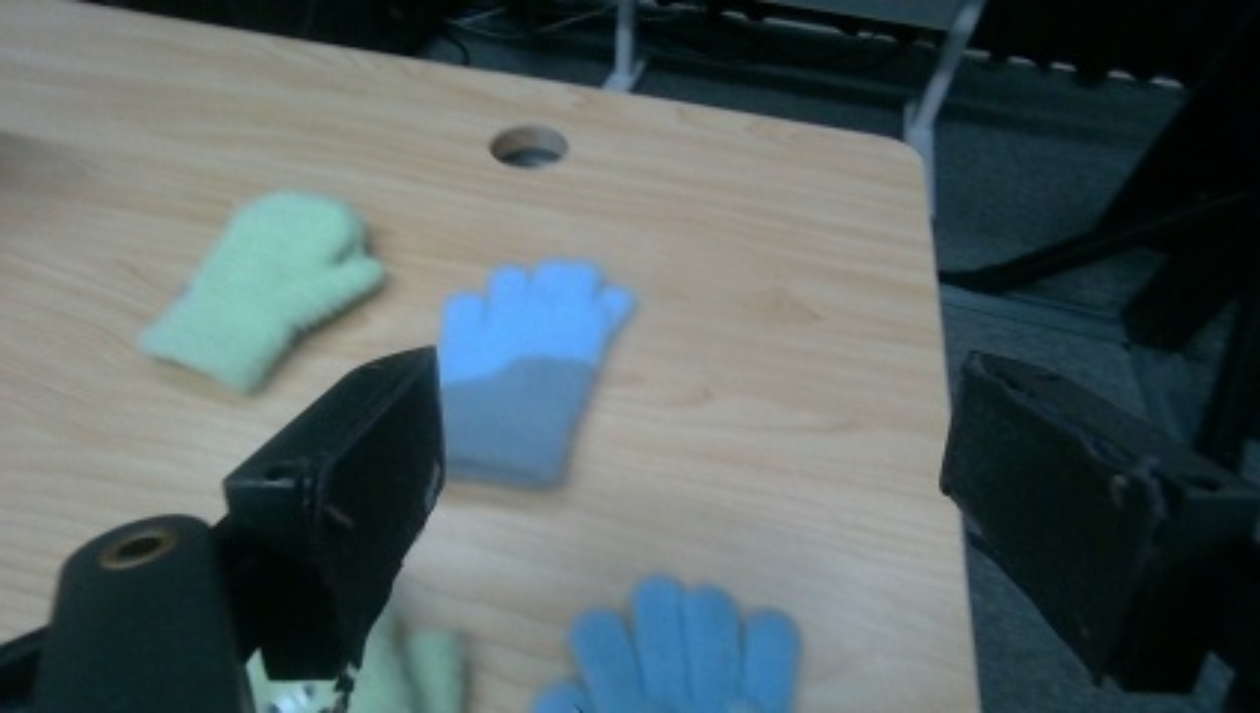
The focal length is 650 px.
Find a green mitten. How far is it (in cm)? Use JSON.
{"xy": [286, 271], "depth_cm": 30.1}
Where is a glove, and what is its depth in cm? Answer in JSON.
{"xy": [687, 669], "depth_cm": 20.7}
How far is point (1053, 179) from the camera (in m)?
1.482
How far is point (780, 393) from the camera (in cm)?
29.2
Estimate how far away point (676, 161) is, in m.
0.407
